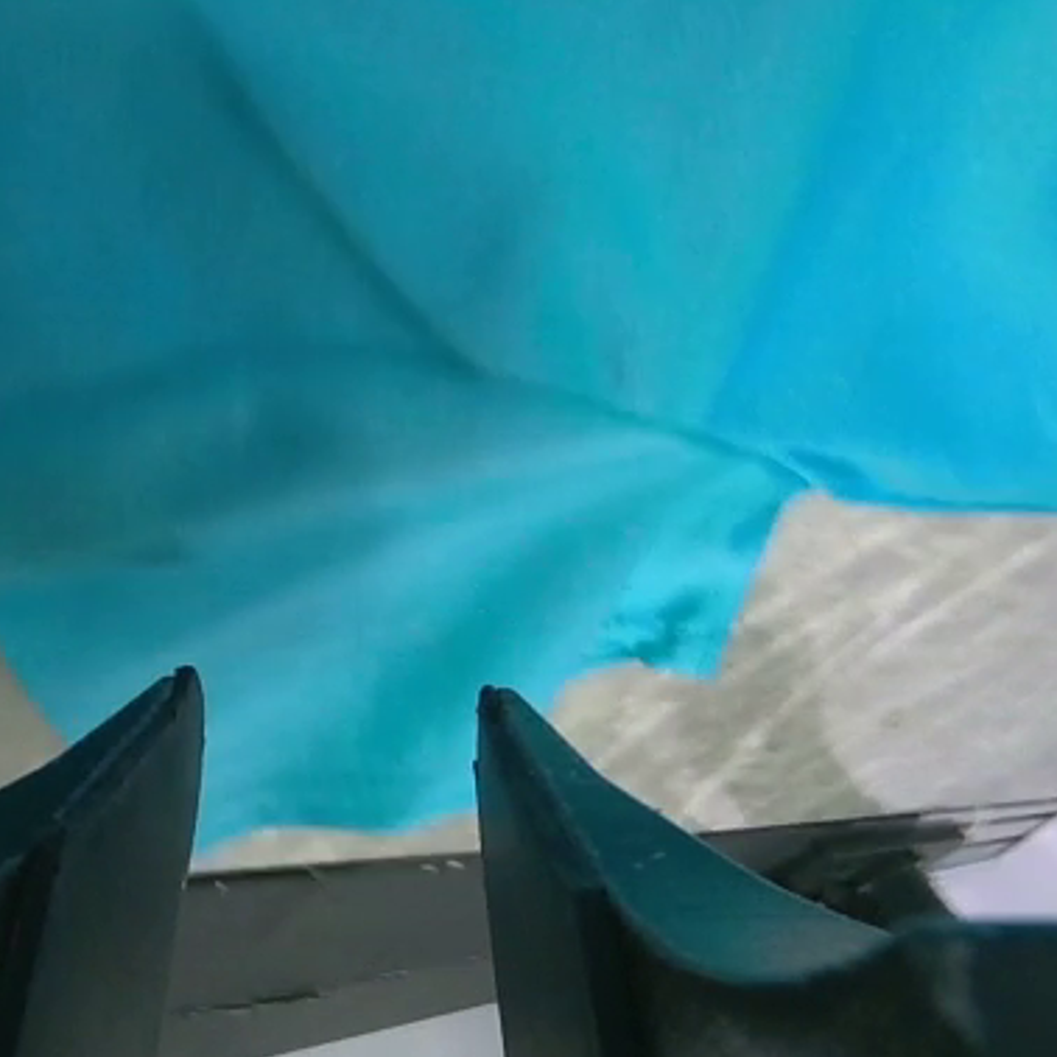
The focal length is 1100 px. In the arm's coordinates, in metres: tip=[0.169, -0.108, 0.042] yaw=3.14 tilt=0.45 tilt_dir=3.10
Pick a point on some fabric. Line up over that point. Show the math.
Fabric: pixel (350, 303)
Where the gripper would land: (243, 522)
Gap right in the image ≈ 0.019 m
Gap up in the image ≈ 0.036 m
Image right, in the arm's axes = (cos(yaw), sin(yaw)) = (cos(3.14), sin(3.14)) = (-1.000, 0.002)
Image up, in the arm's axes = (-sin(yaw), cos(yaw)) = (-0.002, -1.000)
Move = gap right × image right + gap up × image up = 0.019 × (-1.000, 0.002) + 0.036 × (-0.002, -1.000) = (-0.019, -0.036) m
Goal = tip + move = (0.169, -0.108) + (-0.019, -0.036) = (0.150, -0.144) m
Length of the move = √((-0.019)² + (-0.036)²) = 0.041 m
Lined up before moving (within 0.02 m)? 0.041 ≥ 0.02, so no
